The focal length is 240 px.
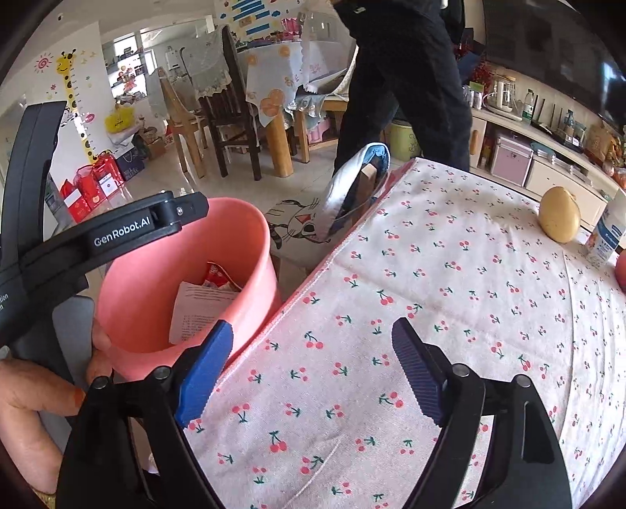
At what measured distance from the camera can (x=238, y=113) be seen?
3.573ft

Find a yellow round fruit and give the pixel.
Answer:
[558,215]

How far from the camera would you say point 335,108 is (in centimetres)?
110.2

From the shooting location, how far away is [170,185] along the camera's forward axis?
1646 mm

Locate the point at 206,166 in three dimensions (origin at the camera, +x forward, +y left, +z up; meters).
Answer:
(1.694, 0.867, 0.742)

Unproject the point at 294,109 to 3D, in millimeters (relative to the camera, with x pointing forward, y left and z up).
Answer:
(1155, 115, 834)

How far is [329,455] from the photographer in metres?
0.125

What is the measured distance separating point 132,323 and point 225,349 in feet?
0.718

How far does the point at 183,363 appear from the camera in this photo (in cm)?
7.5

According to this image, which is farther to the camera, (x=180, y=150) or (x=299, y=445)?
(x=180, y=150)

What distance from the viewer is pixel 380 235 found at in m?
0.268

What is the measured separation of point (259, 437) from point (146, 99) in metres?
3.612

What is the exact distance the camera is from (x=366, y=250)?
9.94 inches

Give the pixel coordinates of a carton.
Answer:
(608, 230)

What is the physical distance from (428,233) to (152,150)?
325.3 centimetres

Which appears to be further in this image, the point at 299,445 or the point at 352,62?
the point at 352,62

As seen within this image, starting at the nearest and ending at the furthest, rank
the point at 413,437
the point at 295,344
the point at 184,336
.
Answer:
the point at 413,437 → the point at 295,344 → the point at 184,336

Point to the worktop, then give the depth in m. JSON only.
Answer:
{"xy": [450, 297], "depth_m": 0.200}

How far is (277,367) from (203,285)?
21.0 cm

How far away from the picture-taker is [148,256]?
26.6cm
